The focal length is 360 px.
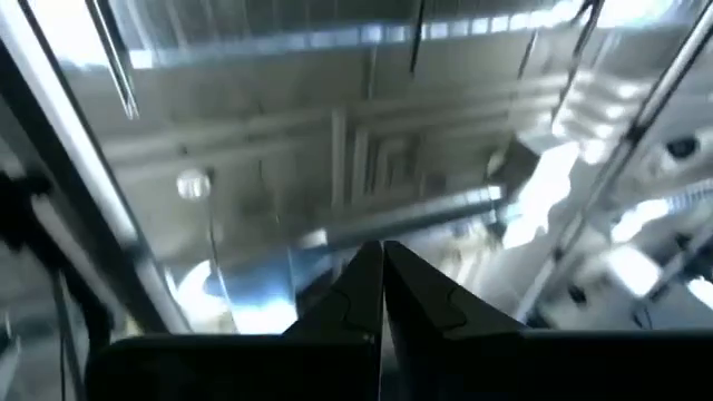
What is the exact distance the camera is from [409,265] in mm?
87

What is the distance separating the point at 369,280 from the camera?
7.8cm

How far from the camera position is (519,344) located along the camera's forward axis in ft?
0.12

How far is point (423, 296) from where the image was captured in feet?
0.23

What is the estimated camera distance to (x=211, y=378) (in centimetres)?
3.4

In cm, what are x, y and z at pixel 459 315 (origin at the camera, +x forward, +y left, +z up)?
(6.3, -1.9, -2.0)

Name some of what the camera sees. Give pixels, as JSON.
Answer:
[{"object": "ceiling", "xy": [301, 189]}]

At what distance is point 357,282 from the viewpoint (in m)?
0.08

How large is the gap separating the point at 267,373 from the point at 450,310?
0.04m

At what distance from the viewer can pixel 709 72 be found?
2.195 ft

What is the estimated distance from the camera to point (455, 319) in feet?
0.20

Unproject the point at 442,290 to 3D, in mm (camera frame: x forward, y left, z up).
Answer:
(73, -18, -18)
